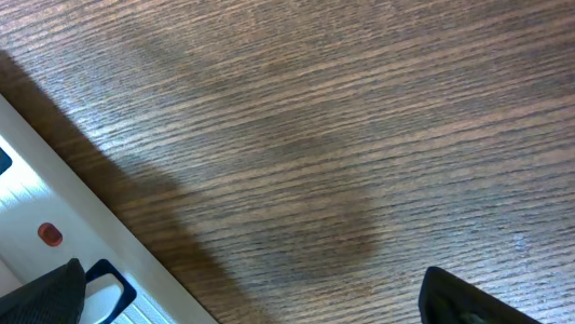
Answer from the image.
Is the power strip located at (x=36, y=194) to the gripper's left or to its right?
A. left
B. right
A.
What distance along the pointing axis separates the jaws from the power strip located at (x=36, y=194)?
1.4 cm
